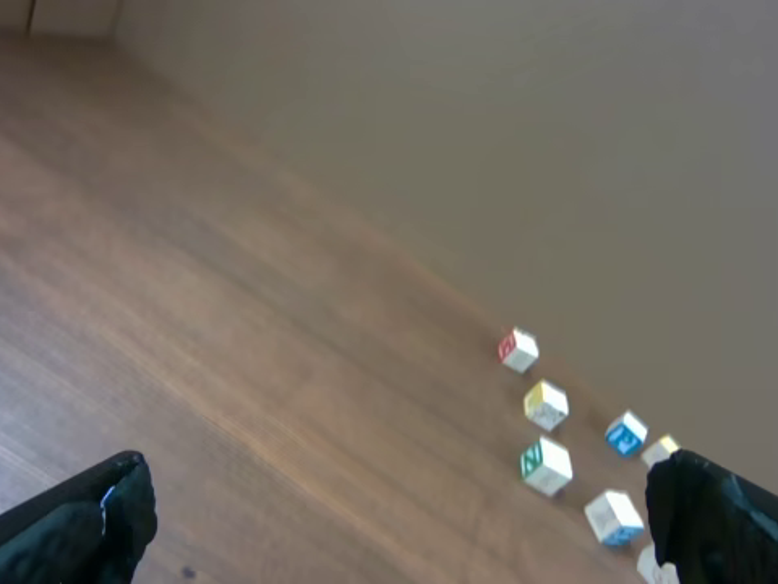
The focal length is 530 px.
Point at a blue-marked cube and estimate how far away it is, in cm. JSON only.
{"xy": [616, 524], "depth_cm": 43.0}
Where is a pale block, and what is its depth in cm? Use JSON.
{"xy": [545, 398], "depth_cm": 51.3}
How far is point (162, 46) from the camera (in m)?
0.637
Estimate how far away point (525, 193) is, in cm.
59.3
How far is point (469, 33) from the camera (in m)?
0.542
